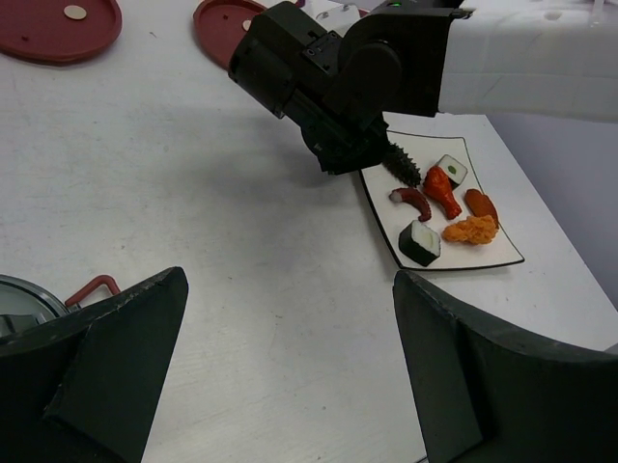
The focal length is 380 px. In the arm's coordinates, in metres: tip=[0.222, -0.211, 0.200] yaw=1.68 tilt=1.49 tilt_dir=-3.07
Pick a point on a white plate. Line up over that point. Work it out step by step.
White plate: pixel (460, 256)
Where the gripper would land: (190, 379)
Error right in the image ≈ 0.302 m
Error up in the image ≈ 0.177 m
Image right, in the arm's axes = (cos(yaw), sin(yaw)) = (cos(1.68), sin(1.68)) = (-0.109, 0.994)
Image up, in the arm's axes = (-sin(yaw), cos(yaw)) = (-0.994, -0.109)
Move = error right × image right + error up × image up = 0.302 × (-0.109, 0.994) + 0.177 × (-0.994, -0.109) = (-0.209, 0.281) m
Goal = tip + move = (0.222, -0.211) + (-0.209, 0.281) = (0.013, 0.070) m
Distance to move = √((-0.209)² + 0.281²) = 0.350 m
Already lined up (within 0.02 m)? 0.350 ≥ 0.02, so no
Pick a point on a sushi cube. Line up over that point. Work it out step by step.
Sushi cube: pixel (419, 241)
Where the gripper would land: (190, 379)
Error right in the image ≈ 0.215 m
Error up in the image ≈ 0.160 m
Image right, in the arm's axes = (cos(yaw), sin(yaw)) = (cos(1.68), sin(1.68)) = (-0.109, 0.994)
Image up, in the arm's axes = (-sin(yaw), cos(yaw)) = (-0.994, -0.109)
Move = error right × image right + error up × image up = 0.215 × (-0.109, 0.994) + 0.160 × (-0.994, -0.109) = (-0.182, 0.196) m
Goal = tip + move = (0.222, -0.211) + (-0.182, 0.196) = (0.040, -0.015) m
Distance to move = √((-0.182)² + 0.196²) = 0.267 m
Already lined up (within 0.02 m)? 0.267 ≥ 0.02, so no
